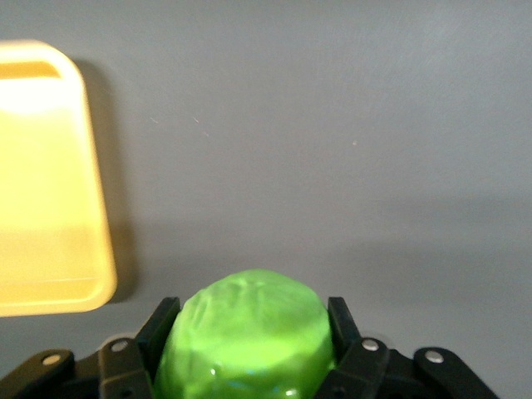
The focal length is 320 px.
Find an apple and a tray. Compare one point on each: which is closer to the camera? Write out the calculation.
Apple: pixel (247, 332), depth ≈ 11.5 cm
Tray: pixel (49, 282), depth ≈ 35.7 cm
Depths: 11.5 < 35.7
Answer: apple
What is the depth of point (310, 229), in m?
0.35
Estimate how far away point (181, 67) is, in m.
0.31
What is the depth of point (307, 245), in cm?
35.1
